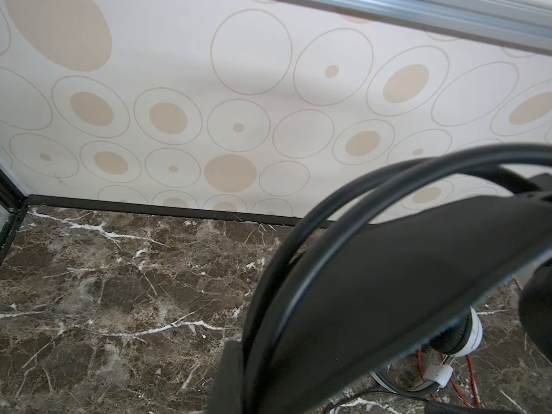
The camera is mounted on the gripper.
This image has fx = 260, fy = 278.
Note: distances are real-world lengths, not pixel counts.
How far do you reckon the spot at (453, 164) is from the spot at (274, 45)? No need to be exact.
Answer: 31 centimeters.
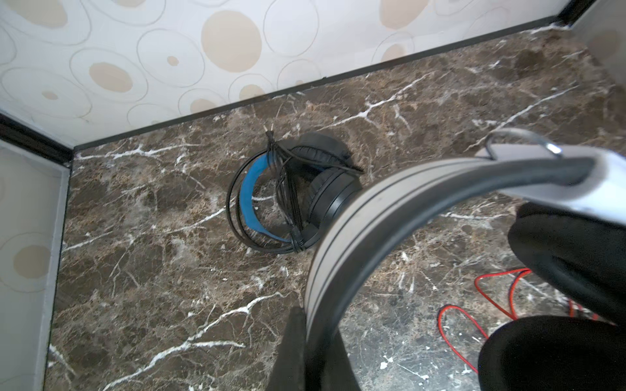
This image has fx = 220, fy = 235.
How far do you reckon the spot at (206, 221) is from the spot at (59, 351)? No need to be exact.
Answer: 28 centimeters.
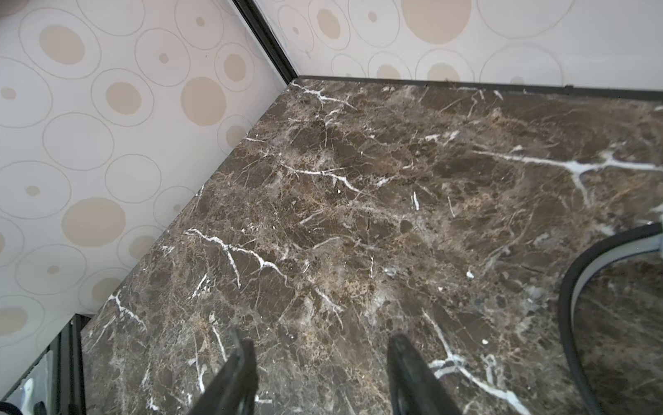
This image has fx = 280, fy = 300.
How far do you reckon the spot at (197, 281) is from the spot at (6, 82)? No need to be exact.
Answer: 44 centimeters.
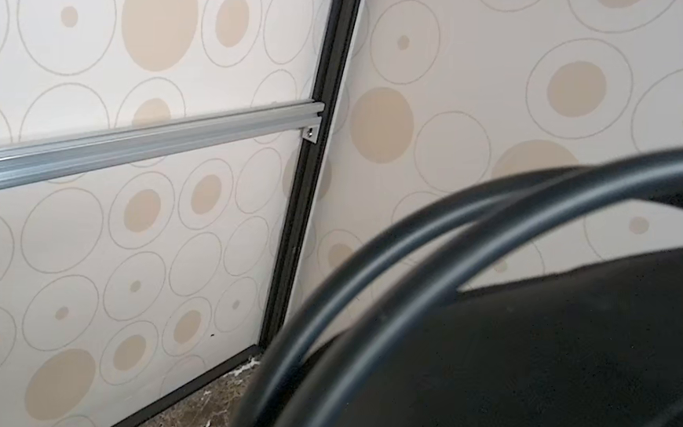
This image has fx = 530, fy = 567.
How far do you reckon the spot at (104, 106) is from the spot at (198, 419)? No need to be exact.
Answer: 48 centimeters.
